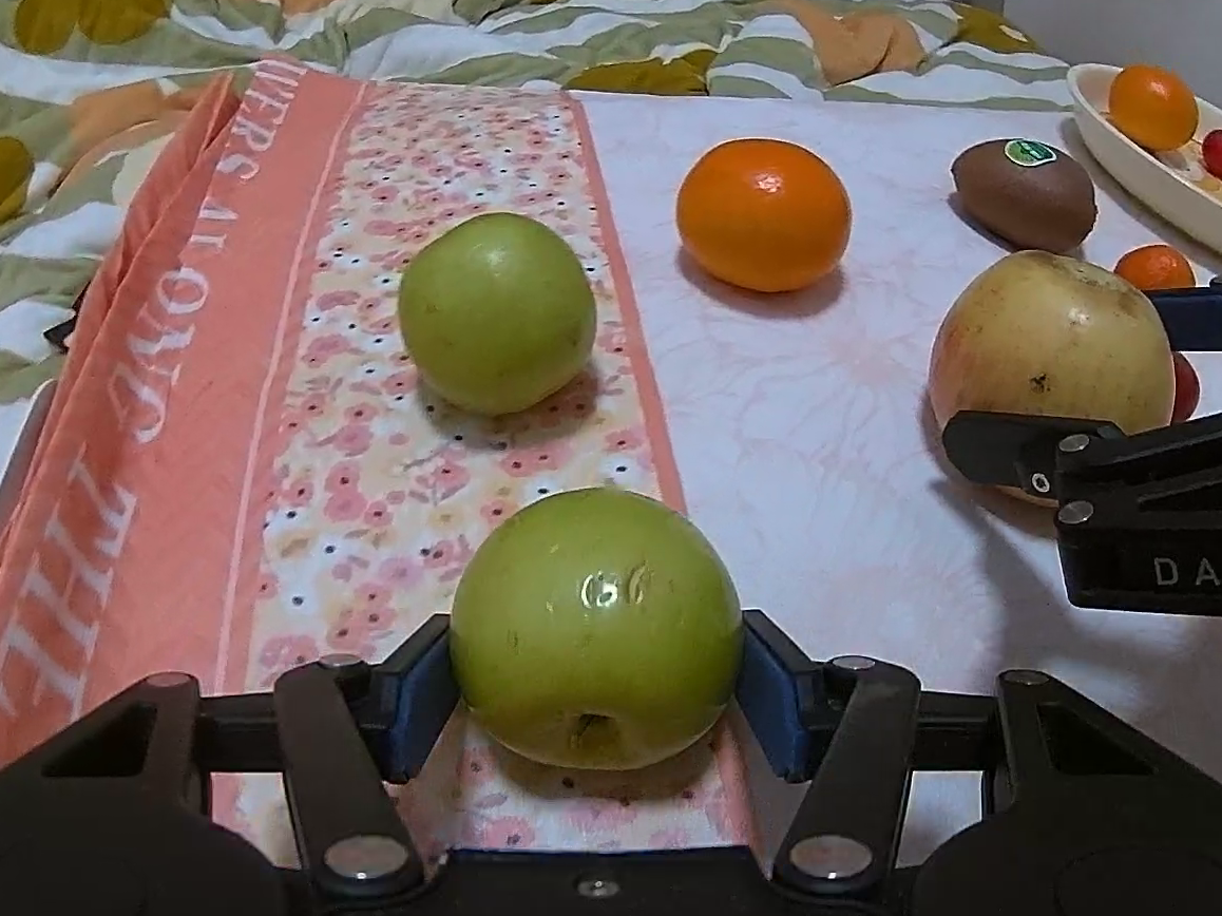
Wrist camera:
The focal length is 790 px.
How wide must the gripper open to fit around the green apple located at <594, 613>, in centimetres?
About 5.0 cm.
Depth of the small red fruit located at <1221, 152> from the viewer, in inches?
About 13.4 in.
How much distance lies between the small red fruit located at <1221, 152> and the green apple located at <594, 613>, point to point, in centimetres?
About 48.4 cm.
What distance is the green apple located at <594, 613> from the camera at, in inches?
About 4.8 in.
